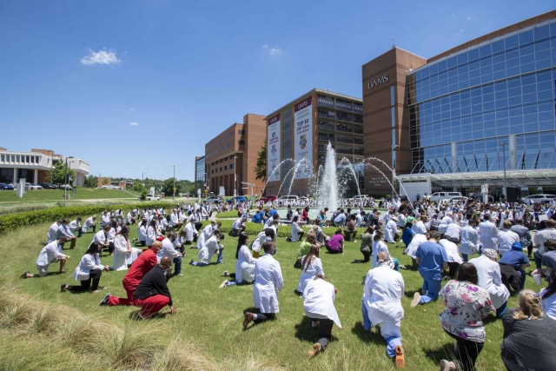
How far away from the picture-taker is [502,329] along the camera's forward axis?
5.19 meters

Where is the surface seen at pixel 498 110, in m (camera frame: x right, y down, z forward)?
(33.85, -11.48, 43.72)

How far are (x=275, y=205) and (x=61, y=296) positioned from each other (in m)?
34.1

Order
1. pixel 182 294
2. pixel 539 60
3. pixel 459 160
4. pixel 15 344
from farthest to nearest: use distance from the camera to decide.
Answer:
pixel 459 160 > pixel 539 60 > pixel 182 294 > pixel 15 344

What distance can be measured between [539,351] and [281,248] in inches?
438

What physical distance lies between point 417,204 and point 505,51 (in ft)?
103

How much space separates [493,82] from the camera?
145 ft

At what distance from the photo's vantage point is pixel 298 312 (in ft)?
20.0

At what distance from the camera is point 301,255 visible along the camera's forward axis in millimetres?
9016

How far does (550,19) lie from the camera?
39031 mm

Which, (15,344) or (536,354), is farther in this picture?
(15,344)

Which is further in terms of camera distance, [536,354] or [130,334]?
[130,334]

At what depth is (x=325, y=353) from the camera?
446 centimetres

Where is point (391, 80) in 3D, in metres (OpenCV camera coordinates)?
(22.41, -20.78, 56.22)

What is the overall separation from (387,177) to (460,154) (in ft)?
40.9

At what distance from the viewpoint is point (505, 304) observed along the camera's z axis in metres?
5.58

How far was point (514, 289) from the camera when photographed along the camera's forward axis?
20.9 feet

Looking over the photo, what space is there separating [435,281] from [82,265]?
8.85m

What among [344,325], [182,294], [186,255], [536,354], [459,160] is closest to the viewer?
[536,354]

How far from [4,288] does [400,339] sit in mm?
7944

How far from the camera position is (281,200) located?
4431 cm

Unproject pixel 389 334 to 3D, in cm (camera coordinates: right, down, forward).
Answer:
(181, 243, 462)
